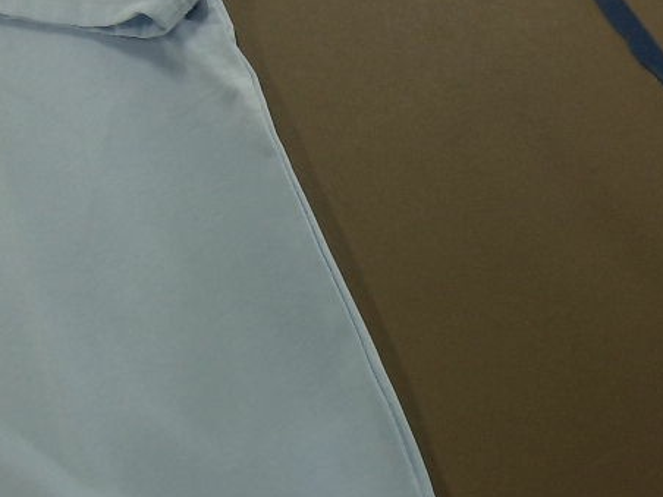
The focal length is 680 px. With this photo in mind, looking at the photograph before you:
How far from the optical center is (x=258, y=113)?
32.0cm

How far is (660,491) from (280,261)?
171 mm

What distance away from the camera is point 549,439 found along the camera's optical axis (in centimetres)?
25.7

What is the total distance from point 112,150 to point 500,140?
0.190 meters

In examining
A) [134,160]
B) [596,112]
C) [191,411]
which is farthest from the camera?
[134,160]

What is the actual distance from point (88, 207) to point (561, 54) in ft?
0.759

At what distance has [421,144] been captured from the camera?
0.295 meters

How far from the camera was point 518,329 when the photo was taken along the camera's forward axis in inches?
10.55

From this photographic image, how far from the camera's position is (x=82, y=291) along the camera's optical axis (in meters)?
0.327

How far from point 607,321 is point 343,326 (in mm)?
103

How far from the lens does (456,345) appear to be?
273 mm

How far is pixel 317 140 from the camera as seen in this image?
1.017 ft

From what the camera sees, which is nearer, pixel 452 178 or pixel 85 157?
pixel 452 178

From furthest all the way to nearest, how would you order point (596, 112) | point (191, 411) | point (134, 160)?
point (134, 160) > point (191, 411) > point (596, 112)

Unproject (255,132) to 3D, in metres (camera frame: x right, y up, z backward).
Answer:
(-0.036, 0.055, -0.318)

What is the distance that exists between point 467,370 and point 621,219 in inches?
3.30

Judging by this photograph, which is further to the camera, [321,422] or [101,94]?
[101,94]

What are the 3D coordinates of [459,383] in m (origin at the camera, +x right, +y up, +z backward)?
(0.051, -0.053, -0.270)

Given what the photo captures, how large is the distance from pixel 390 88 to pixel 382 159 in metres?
0.033

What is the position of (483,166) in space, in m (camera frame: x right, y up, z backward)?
(0.064, 0.035, -0.285)

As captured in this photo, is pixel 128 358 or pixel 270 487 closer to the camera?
pixel 270 487

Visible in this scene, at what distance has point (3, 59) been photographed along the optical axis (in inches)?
14.74

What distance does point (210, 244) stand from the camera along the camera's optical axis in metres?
0.313
